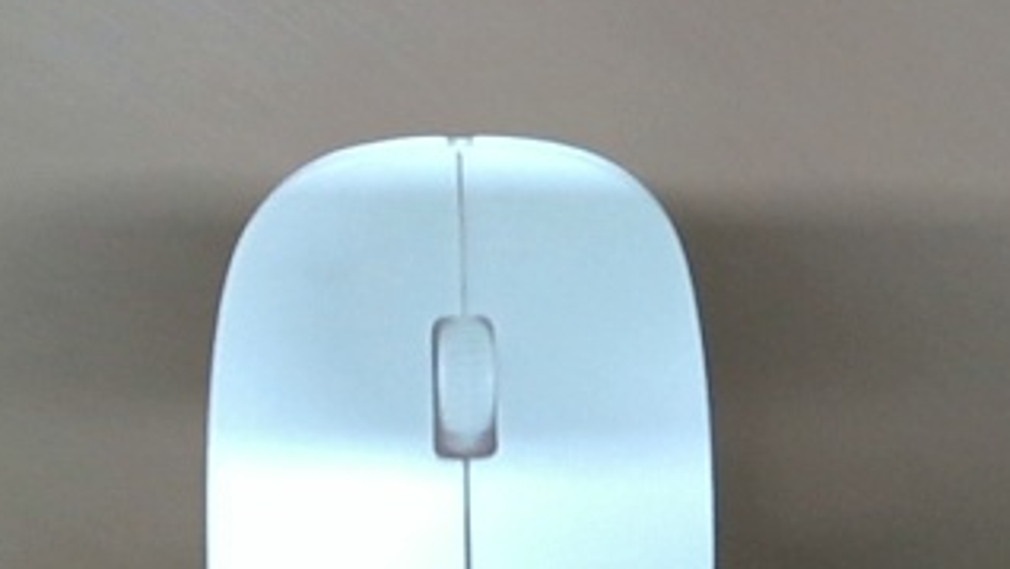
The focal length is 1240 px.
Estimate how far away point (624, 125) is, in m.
0.196
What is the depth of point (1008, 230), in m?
0.205
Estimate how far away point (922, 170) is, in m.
0.202
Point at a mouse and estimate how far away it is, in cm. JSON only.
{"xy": [462, 421], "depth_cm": 14.3}
